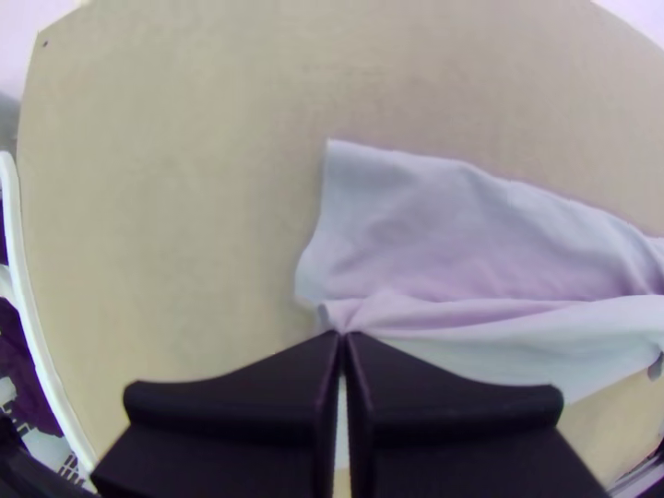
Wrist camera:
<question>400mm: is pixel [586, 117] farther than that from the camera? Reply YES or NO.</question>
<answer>NO</answer>
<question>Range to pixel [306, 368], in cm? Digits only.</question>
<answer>6.8</answer>
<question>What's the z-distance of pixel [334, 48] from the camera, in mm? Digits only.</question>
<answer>185</answer>
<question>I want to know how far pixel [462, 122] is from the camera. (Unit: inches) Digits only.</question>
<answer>7.6</answer>
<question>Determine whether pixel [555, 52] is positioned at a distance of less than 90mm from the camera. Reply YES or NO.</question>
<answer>NO</answer>
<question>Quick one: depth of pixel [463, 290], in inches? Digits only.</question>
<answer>7.2</answer>
